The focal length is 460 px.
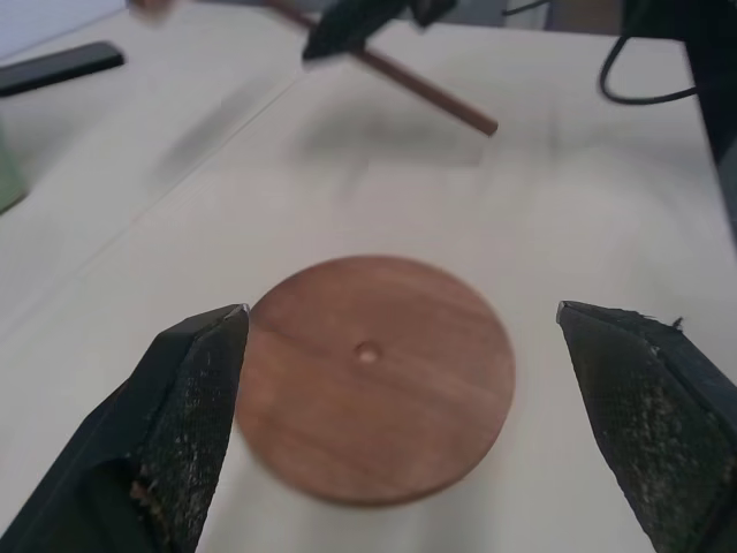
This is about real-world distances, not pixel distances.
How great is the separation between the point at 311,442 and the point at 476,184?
22.1 centimetres

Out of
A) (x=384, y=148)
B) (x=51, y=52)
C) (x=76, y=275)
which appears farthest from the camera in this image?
(x=51, y=52)

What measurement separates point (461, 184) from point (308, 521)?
242 millimetres

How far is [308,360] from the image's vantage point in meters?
0.22

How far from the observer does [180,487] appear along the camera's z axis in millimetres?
65

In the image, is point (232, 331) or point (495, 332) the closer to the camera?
point (232, 331)

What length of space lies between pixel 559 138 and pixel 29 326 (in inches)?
15.65

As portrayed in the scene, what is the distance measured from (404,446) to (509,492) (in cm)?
4.5

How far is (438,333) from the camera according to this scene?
0.752 feet

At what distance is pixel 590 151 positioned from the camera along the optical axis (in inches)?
14.08

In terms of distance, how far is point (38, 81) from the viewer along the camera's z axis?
1.580 feet

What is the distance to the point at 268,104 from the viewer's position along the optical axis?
0.44 metres

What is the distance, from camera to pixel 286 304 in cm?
24.7

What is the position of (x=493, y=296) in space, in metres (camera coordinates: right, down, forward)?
(0.070, 0.010, 0.256)

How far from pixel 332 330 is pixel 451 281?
0.07m

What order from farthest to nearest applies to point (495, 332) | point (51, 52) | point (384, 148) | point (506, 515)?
1. point (51, 52)
2. point (384, 148)
3. point (495, 332)
4. point (506, 515)

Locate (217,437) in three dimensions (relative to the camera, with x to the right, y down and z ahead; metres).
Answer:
(-0.026, 0.028, 0.079)

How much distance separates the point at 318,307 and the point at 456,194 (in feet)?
0.46

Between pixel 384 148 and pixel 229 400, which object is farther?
pixel 384 148

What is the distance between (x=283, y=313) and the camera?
0.795ft

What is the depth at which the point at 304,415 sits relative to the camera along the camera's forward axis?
201mm

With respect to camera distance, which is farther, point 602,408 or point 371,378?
point 371,378

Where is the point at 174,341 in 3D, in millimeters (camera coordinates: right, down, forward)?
(-32, 10, 74)
